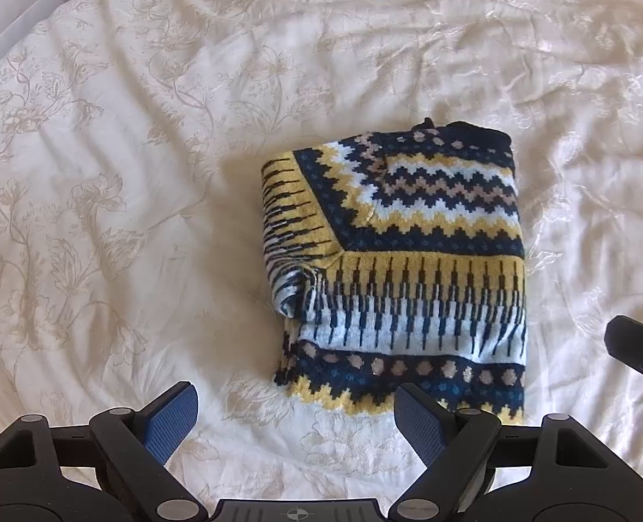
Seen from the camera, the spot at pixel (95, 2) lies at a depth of 57.4 centimetres.
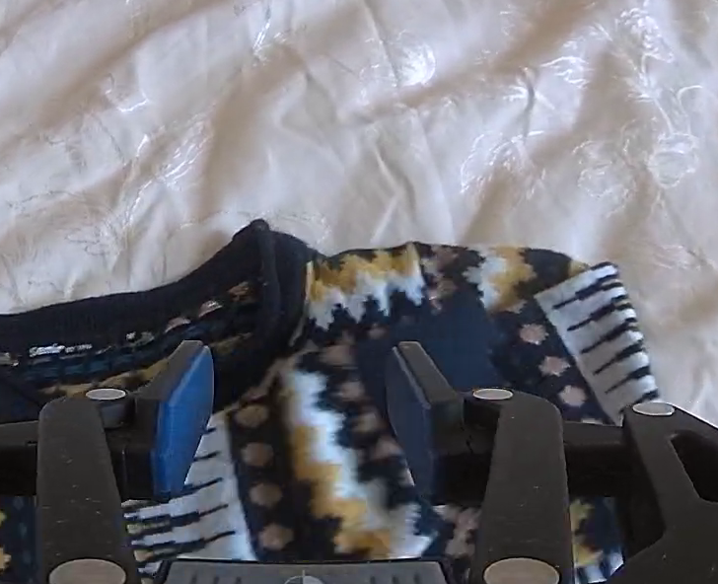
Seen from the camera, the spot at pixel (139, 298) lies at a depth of 33.8 centimetres.
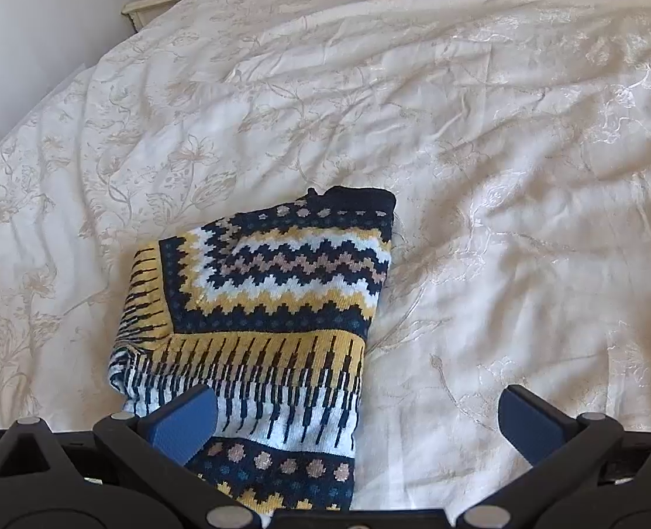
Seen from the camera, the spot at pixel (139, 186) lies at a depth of 50.9 centimetres.
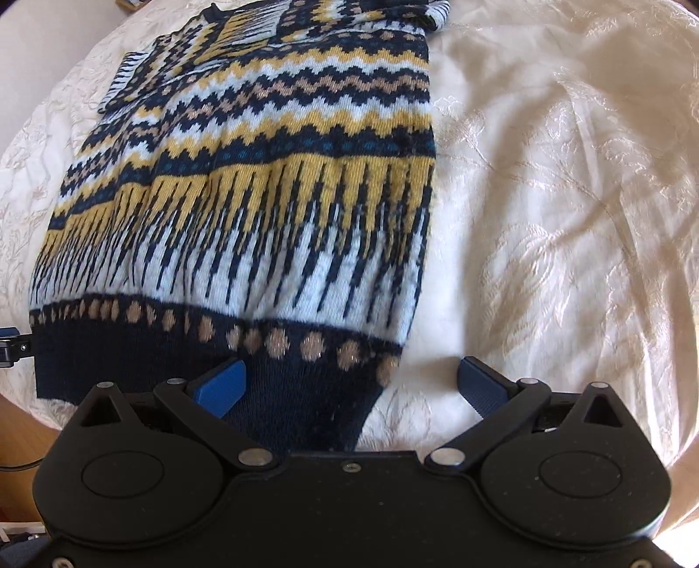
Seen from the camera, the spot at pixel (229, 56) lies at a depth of 26.4 centimetres.
